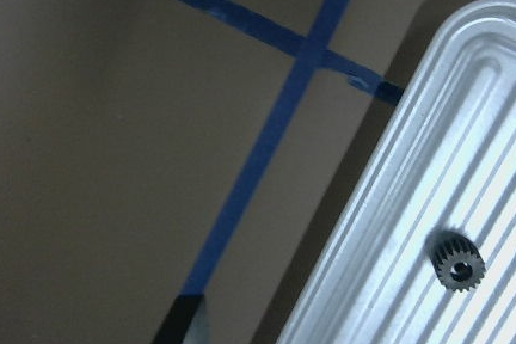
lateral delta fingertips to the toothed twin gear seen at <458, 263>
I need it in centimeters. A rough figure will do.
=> Something like 5 centimeters right.
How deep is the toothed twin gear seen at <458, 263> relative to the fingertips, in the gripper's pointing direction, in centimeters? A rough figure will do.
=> The toothed twin gear seen at <458, 263>: 9 centimeters.
